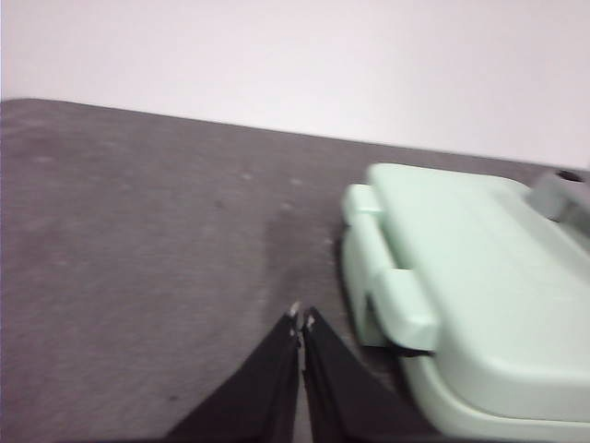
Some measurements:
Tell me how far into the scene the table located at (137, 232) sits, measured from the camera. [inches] 15.7 in
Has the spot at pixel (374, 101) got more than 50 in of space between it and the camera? nope
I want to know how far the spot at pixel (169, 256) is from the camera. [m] 0.376 m
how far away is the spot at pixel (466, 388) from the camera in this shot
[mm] 213 mm
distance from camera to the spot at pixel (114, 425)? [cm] 23.7 cm
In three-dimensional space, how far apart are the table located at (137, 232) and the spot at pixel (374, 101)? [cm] 46.8 cm
